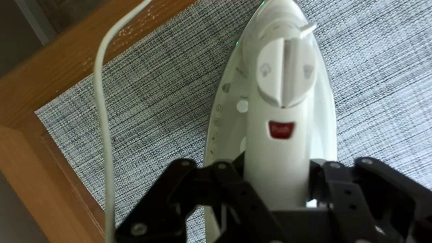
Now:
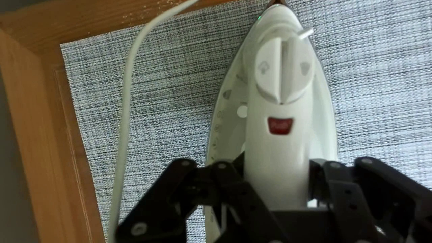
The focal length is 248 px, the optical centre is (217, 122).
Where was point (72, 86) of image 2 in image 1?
[61, 147]
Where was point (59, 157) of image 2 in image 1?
[76, 216]
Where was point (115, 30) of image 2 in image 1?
[81, 79]
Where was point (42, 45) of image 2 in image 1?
[18, 118]
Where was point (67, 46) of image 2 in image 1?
[42, 111]
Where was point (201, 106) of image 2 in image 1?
[190, 123]
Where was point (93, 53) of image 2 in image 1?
[69, 109]
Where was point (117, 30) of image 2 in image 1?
[83, 79]
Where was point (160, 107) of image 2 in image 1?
[151, 138]
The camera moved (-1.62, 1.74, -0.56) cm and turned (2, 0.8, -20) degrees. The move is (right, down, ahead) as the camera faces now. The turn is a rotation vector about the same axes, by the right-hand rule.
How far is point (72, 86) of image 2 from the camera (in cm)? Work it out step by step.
In image 1: (61, 147)
Lens distortion: small
Without the rotation = (61, 147) rotated by (-2, -0.8, 20) degrees = (56, 100)
Parallax in x = 56 − 72 = -16 px
Pixels from centre = 56 − 217 = -161 px
Depth = (focal length × move right − pixels from centre × move ahead) ÷ parallax = (248 × (-1.62) − (-161) × (-0.56)) ÷ (-16) = (-401.76 − 90.16) ÷ (-16) = -491.92 ÷ (-16) = 30.7 cm
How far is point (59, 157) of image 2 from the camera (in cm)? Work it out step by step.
In image 1: (76, 216)
Lens distortion: small
Without the rotation = (76, 216) rotated by (-2, -0.8, 20) degrees = (44, 171)
Parallax in x = 44 − 59 = -15 px
Pixels from centre = 44 − 217 = -173 px
Depth = (focal length × move right − pixels from centre × move ahead) ÷ parallax = (248 × (-1.62) − (-173) × (-0.56)) ÷ (-15) = (-401.76 − 96.88) ÷ (-15) = -498.64 ÷ (-15) = 33.2 cm
